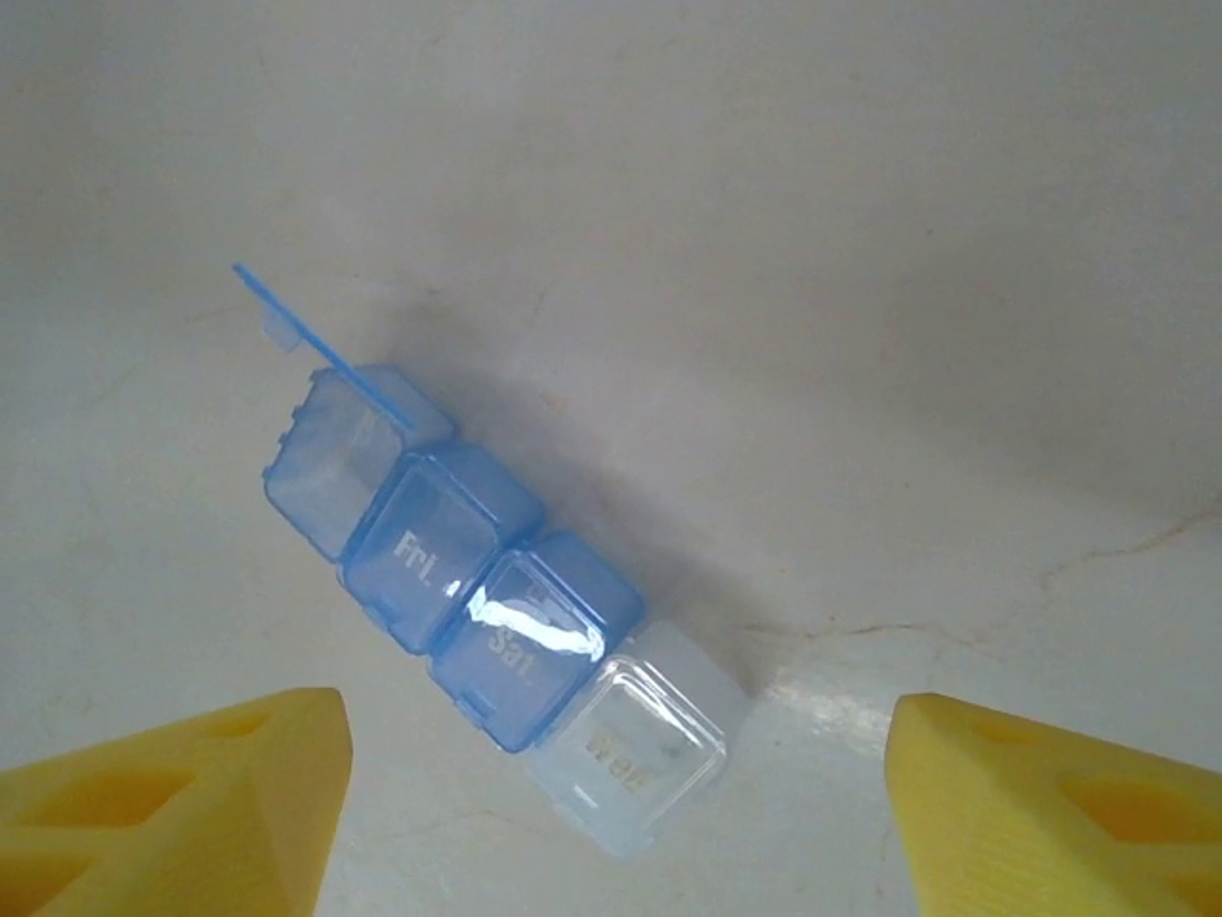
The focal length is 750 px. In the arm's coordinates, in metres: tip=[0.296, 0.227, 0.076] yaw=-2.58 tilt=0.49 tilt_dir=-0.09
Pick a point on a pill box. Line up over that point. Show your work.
Pill box: at (487, 612)
Spot straight below the gripper: (739, 577)
Offset right in the image ~ -0.046 m
Offset up in the image ~ -0.007 m
Image right, in the arm's axes = (cos(yaw), sin(yaw)) = (cos(-2.58), sin(-2.58)) = (-0.846, -0.533)
Image up, in the arm's axes = (-sin(yaw), cos(yaw)) = (0.533, -0.846)
Move = offset right * image right + offset up * image up = -0.046 * (-0.846, -0.533) + (-0.007) * (0.533, -0.846) = (0.035, 0.030) m
New position = tip + move = (0.296, 0.227) + (0.035, 0.030) = (0.331, 0.257) m
Distance to move = sqrt(0.035**2 + 0.030**2) = 0.046 m
Lined up before moving (within 0.02 m)? 0.046 >= 0.02, so no
